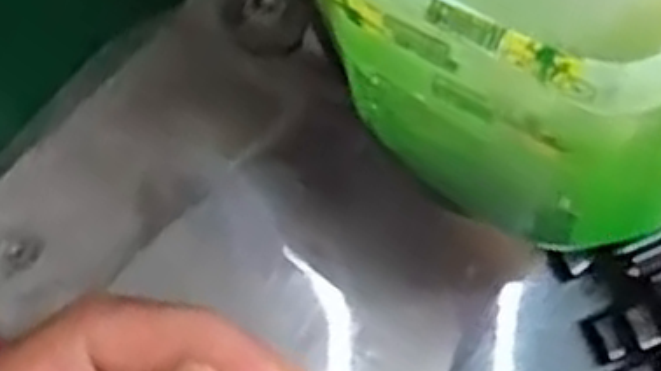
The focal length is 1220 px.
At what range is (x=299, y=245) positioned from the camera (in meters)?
0.294

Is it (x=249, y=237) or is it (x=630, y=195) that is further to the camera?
(x=249, y=237)

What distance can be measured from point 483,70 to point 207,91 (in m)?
0.124

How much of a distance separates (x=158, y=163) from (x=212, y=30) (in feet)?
0.121

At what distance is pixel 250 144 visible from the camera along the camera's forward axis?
300mm

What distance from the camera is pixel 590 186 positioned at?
0.208 m

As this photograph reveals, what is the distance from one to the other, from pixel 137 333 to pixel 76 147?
87 millimetres

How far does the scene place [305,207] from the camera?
0.297m

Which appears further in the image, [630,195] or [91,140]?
[91,140]

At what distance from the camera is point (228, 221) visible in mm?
290

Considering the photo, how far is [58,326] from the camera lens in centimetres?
22.2

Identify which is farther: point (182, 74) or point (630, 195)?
point (182, 74)

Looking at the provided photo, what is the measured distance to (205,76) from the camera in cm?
30.3

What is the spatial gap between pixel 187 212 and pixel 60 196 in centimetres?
3.3

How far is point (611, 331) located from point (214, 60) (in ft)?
0.379

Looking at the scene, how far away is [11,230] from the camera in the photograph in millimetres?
293

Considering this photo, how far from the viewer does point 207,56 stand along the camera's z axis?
0.995 ft

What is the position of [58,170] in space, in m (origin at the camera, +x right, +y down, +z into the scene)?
(-0.066, -0.004, 0.295)

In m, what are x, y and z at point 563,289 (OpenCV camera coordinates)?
(0.055, 0.024, 0.291)

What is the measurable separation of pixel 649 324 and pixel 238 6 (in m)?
0.123

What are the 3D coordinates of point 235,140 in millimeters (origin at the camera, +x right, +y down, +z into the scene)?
(-23, -11, 299)
